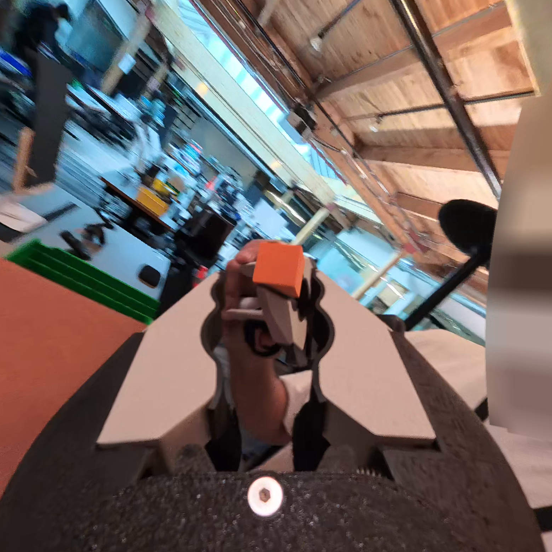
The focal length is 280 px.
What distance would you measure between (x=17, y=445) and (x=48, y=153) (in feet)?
4.635

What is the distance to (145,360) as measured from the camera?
7.9 centimetres

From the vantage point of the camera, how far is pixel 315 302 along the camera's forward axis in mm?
133

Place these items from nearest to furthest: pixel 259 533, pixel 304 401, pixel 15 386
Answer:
pixel 259 533
pixel 15 386
pixel 304 401

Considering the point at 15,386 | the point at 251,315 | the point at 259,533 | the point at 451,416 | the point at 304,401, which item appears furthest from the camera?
the point at 304,401

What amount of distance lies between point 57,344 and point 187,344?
15.3cm

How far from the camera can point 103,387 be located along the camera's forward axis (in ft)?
0.232

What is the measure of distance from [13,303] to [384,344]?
0.229 meters

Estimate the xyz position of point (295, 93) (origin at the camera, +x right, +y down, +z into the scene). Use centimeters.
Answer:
(31.0, -289.6, 488.4)

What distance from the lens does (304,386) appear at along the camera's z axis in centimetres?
44.5

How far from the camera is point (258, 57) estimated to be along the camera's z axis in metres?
4.660

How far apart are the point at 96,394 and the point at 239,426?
0.348 meters

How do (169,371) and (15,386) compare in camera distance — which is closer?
(169,371)

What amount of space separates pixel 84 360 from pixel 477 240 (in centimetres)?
107.1

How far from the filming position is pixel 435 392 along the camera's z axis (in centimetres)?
7.1

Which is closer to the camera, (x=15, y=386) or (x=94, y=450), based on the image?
(x=94, y=450)

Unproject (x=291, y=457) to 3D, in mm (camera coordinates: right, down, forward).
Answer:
(21, 247, 364)

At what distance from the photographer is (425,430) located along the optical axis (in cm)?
6.2

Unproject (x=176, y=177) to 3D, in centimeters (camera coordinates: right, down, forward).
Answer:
(-135.7, -130.0, 400.6)

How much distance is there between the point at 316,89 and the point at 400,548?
574.4cm

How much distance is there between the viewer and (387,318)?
0.905 ft

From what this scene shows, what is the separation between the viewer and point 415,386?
0.073m
